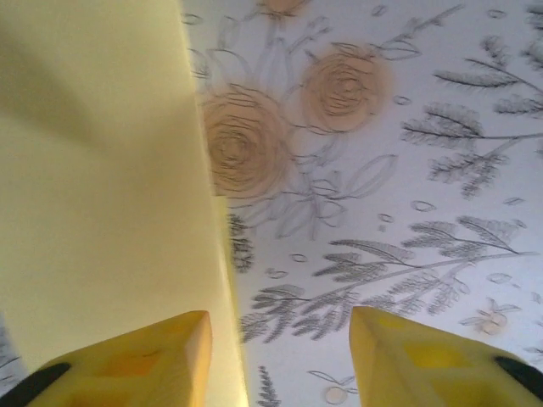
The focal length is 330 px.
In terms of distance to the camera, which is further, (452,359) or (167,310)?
(167,310)

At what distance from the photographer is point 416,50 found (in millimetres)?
108

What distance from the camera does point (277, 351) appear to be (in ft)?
0.429

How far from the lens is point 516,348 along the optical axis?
11.8cm

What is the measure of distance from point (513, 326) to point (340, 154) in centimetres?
8.7

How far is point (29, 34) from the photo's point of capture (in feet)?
0.382

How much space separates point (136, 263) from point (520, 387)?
0.119m

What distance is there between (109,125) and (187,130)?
2.8 cm

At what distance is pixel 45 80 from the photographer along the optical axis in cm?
11.8

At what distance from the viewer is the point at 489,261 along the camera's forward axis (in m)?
0.115

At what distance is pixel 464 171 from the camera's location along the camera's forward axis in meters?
0.112

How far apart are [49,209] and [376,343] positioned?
12.3cm

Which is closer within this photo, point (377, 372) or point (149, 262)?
point (377, 372)

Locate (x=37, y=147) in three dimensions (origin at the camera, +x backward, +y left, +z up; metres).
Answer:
(-0.121, 0.088, 0.021)

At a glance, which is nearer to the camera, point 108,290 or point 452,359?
point 452,359

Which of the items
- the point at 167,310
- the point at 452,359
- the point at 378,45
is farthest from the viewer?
the point at 167,310

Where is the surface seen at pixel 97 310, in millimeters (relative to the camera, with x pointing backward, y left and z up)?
(-131, 71, -43)

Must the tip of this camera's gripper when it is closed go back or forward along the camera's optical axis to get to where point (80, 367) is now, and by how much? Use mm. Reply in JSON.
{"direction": "back", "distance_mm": 31}

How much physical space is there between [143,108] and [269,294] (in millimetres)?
83

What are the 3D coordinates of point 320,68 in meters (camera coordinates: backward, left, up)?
(-0.113, -0.016, 0.047)

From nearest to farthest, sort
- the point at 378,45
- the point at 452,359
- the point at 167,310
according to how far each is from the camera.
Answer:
the point at 452,359, the point at 378,45, the point at 167,310

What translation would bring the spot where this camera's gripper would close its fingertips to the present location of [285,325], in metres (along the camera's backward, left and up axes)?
(-0.035, -0.003, -0.013)

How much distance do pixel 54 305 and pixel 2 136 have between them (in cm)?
6.8

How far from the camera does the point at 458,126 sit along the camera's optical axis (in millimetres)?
110

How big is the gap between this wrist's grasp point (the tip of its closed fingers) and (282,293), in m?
0.033

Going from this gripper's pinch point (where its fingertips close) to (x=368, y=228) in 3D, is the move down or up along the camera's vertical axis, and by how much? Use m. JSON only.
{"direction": "up", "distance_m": 0.026}

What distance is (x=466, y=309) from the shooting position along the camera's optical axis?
11.8cm
